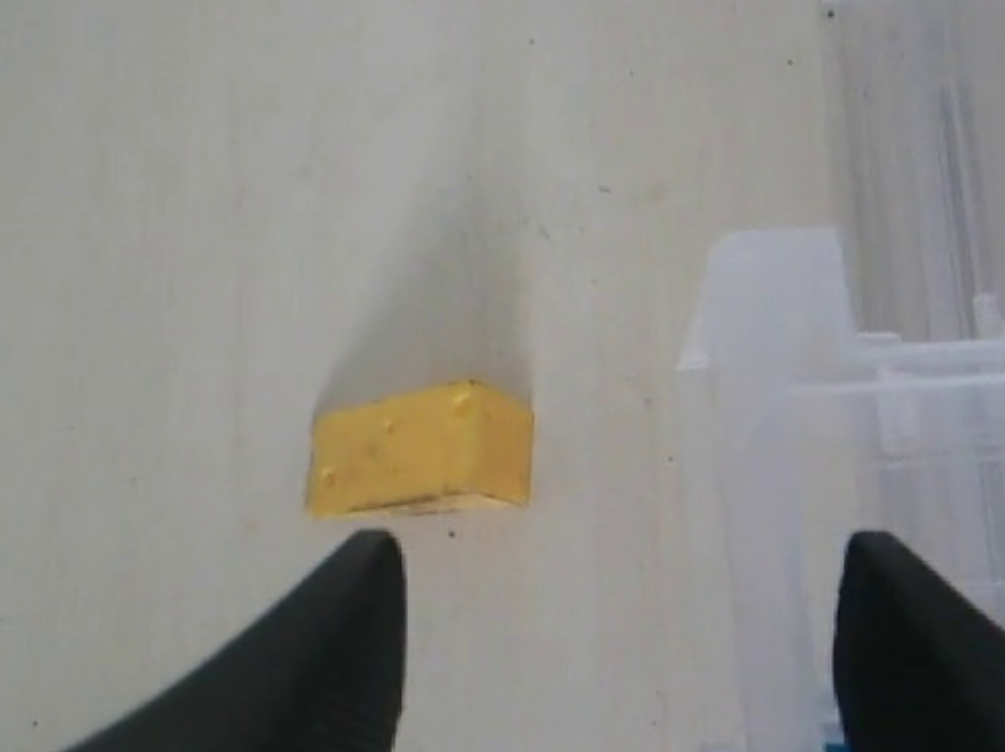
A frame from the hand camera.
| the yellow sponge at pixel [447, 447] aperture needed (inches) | 1.4 |
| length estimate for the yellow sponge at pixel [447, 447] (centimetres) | 7.0 |
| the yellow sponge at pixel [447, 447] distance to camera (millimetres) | 299 |
